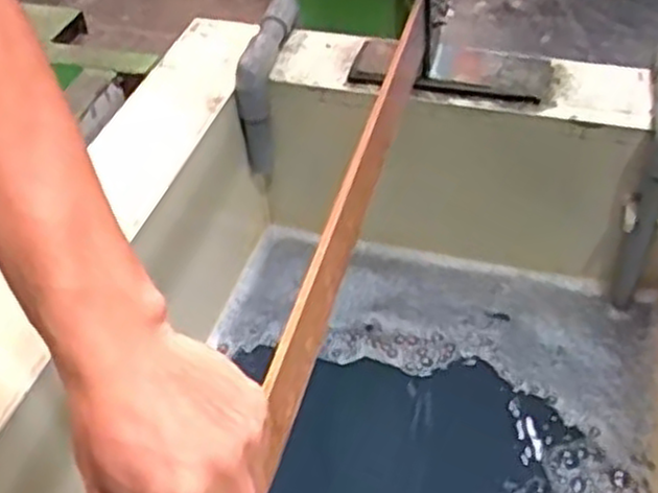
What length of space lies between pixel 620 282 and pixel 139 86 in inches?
22.85

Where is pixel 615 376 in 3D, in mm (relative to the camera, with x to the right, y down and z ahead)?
(299, 136, 831)

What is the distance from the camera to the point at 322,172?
3.023 ft

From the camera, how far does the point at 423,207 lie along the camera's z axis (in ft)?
3.04

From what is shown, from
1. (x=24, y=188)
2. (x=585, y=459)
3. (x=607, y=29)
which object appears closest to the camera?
(x=24, y=188)

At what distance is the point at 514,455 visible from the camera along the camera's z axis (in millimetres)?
787

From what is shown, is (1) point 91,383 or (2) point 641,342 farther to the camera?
(2) point 641,342

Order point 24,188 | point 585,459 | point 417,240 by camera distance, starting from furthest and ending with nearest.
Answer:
point 417,240, point 585,459, point 24,188

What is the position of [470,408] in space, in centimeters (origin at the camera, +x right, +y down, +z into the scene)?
(14.6, 16.8, 82.4)

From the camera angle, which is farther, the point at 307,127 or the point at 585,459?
the point at 307,127

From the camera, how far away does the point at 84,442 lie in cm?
35.3

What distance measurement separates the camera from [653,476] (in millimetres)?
757

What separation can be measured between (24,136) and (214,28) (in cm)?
60.0

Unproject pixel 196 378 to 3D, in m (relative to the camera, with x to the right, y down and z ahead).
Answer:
(-0.061, 0.061, 0.366)

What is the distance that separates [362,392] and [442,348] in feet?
0.33

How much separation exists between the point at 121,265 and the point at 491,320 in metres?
0.60

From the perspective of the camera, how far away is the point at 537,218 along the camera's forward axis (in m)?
0.89

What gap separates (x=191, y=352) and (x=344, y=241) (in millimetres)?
206

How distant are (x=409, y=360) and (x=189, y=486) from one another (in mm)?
550

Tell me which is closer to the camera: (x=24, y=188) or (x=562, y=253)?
(x=24, y=188)

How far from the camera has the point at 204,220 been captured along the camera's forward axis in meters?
1.00

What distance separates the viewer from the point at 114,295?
364 millimetres

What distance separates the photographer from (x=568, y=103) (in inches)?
31.83
